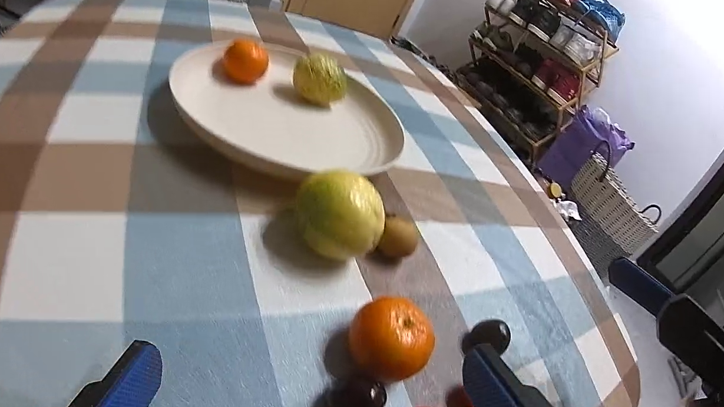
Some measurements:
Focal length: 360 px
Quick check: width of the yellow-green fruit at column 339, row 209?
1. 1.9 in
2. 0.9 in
1.
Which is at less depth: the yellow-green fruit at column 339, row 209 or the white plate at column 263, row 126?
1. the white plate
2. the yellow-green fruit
2.
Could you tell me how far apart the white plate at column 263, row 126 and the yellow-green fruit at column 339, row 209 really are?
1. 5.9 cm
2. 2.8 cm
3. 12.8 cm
3.
